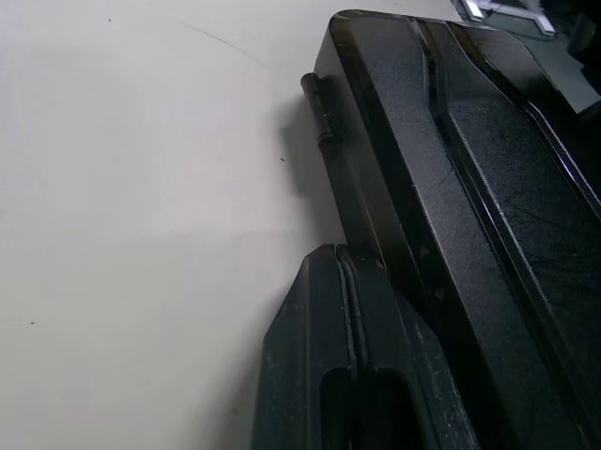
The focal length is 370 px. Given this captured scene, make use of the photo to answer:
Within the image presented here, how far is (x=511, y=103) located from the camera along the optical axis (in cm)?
11.2

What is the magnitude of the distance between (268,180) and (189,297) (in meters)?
0.045

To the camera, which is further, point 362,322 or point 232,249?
point 232,249

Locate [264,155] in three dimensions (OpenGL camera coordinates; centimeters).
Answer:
(-1.2, 2.4, -12.4)

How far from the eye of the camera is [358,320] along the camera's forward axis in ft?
0.210

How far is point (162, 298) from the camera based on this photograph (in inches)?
3.64

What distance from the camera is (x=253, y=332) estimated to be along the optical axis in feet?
0.304

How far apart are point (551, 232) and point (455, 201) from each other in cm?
2.4

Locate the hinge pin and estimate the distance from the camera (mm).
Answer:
[317,104], 116 mm

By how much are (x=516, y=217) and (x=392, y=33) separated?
7.0cm

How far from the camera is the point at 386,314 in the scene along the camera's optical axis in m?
0.065

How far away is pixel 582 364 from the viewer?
0.230 ft

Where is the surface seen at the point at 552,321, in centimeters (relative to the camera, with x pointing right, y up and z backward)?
(5.1, -1.9, -7.3)

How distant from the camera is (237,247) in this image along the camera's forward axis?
0.341 feet

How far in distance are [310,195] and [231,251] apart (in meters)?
0.033

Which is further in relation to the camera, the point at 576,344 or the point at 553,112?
the point at 553,112

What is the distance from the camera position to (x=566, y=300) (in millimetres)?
77

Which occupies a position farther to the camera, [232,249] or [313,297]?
[232,249]
